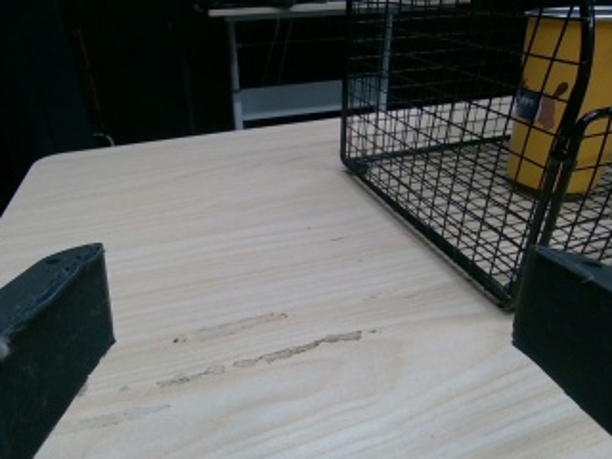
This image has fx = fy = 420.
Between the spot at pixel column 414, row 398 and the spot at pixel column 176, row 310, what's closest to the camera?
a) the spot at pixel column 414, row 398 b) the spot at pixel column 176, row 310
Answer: a
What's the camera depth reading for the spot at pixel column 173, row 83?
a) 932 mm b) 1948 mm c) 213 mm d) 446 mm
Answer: b
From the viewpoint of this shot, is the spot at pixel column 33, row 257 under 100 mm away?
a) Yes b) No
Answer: b
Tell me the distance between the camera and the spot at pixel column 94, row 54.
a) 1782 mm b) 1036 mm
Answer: a
